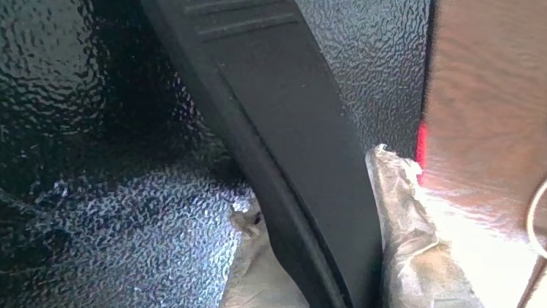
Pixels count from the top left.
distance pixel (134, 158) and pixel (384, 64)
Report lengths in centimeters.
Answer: Roughly 22.4 cm in a straight line.
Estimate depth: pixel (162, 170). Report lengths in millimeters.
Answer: Maybe 332 mm.
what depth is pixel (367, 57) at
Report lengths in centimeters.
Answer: Maybe 39.9 cm.
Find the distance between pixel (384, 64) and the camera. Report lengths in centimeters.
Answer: It's roughly 41.1 cm from the lens.
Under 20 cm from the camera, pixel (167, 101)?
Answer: no
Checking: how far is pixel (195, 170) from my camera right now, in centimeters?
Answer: I'd estimate 34.5 cm.
